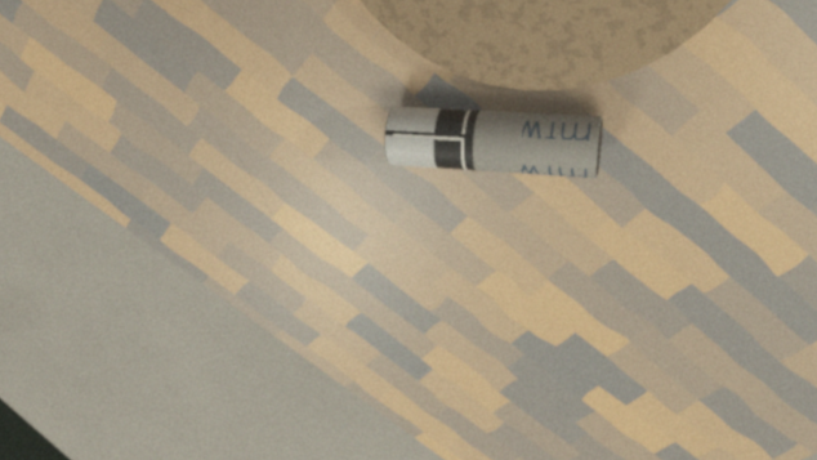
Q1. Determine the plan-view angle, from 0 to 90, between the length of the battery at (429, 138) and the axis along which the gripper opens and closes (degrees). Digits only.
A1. 7

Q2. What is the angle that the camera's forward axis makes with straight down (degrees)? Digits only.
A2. 38

